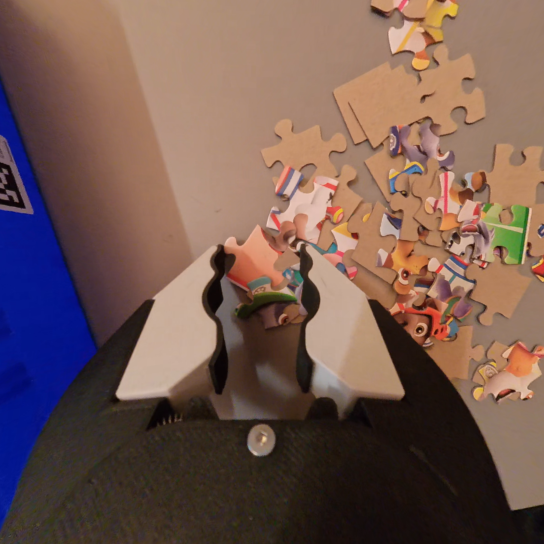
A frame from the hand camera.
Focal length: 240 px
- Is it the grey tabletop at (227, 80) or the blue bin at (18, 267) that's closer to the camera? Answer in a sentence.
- Checking the grey tabletop at (227, 80) against the blue bin at (18, 267), the one with less depth is the blue bin.
